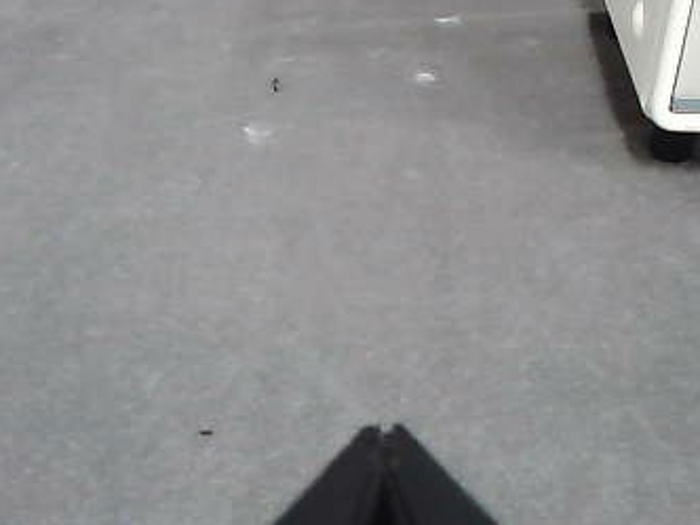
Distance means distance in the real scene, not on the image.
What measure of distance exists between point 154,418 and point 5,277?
96 millimetres

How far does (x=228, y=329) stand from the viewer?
0.322 metres

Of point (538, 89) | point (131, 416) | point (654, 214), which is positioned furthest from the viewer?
point (538, 89)

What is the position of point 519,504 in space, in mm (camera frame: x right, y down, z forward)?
(46, 66, 260)

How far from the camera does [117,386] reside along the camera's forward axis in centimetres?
29.9

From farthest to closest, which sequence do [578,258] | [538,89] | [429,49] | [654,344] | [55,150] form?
[429,49] > [538,89] > [55,150] > [578,258] > [654,344]

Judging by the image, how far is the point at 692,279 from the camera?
34.6cm

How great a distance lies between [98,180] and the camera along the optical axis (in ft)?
1.317

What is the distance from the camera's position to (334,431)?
0.283 metres

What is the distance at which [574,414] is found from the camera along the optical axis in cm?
28.9

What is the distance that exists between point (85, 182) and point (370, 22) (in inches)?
8.65

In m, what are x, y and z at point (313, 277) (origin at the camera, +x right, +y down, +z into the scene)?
(-0.013, 0.005, 0.346)

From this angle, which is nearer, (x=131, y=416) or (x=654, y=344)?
(x=131, y=416)

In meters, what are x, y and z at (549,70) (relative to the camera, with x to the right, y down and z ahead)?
(0.104, -0.100, 0.496)

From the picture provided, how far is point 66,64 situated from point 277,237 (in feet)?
0.644

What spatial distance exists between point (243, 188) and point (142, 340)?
3.98 inches

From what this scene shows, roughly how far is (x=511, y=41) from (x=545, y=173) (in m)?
0.146

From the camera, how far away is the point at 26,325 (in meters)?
0.323

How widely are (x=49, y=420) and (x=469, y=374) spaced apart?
12.8cm

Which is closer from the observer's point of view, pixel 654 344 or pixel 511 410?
pixel 511 410

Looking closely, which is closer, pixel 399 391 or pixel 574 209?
pixel 399 391

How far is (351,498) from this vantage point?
10.6 cm

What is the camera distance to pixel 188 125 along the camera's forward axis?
44.2 cm
